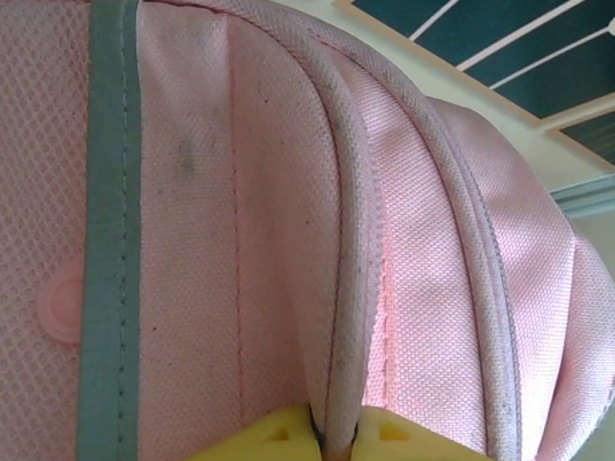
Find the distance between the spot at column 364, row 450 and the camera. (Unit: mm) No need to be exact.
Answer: Approximately 73 millimeters
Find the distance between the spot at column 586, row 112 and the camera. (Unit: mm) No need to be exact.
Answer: Approximately 587 millimeters
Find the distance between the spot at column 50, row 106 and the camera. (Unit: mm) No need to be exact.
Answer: Approximately 97 millimeters
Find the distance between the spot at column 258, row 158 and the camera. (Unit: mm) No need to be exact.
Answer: Approximately 100 millimeters
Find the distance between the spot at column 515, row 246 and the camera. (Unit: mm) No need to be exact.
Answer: Approximately 128 millimeters
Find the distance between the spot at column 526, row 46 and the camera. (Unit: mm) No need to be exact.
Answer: Approximately 465 millimeters
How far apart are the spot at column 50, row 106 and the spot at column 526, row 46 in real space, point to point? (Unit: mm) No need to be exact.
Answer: Approximately 461 millimeters
